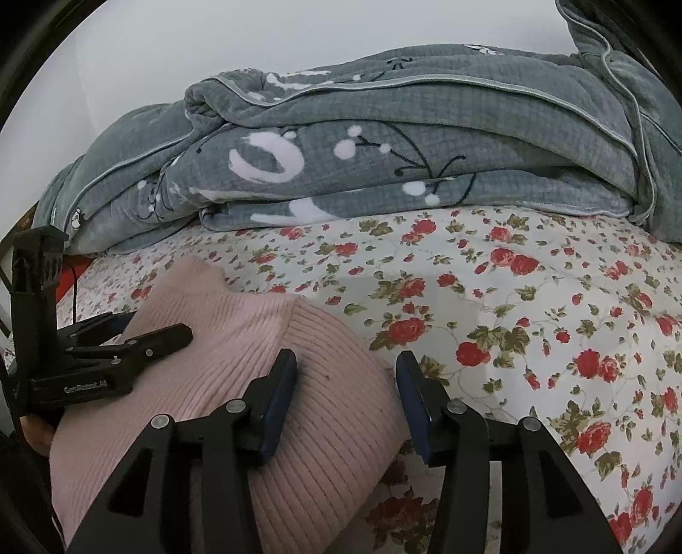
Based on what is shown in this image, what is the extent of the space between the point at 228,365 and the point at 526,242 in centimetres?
23.7

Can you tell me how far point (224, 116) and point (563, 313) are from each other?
1.379 ft

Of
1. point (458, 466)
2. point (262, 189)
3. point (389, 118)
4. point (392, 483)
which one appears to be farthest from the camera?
point (262, 189)

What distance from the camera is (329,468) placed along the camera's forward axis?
0.082 meters

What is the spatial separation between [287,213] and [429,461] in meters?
0.274

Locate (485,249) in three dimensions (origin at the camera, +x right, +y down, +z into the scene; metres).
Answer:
(0.110, -0.033, 0.187)

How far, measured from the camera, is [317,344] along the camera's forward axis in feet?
0.435

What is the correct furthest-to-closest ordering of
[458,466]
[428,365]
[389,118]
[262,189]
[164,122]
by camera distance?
[164,122], [262,189], [389,118], [428,365], [458,466]

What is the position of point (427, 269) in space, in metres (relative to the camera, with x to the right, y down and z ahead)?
(0.061, -0.015, 0.191)

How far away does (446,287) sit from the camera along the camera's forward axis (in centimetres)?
17.4

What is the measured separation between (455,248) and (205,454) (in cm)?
20.9

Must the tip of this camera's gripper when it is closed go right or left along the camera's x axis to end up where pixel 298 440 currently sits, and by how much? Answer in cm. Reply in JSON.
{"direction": "left", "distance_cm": 1.9}

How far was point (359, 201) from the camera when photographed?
0.850ft

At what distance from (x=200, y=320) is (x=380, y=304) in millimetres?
127

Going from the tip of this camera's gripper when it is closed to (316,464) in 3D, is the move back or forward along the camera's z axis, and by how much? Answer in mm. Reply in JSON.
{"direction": "back", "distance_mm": 48}

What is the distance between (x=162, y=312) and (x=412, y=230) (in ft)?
0.736

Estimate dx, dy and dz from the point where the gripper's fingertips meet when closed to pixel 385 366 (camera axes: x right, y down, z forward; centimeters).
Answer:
(1.9, 0.3, 0.2)

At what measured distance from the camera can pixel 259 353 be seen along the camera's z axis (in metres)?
0.131

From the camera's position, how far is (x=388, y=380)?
0.396ft

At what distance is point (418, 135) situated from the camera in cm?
21.1

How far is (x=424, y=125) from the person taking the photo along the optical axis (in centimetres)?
20.5

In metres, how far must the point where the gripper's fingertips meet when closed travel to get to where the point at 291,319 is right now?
0.040

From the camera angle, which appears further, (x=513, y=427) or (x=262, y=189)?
(x=262, y=189)

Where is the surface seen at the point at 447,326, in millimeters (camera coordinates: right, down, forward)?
(61, 22, 150)

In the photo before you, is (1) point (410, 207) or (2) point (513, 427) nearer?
(2) point (513, 427)

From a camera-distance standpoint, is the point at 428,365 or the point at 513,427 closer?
the point at 513,427

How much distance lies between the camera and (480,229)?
206mm
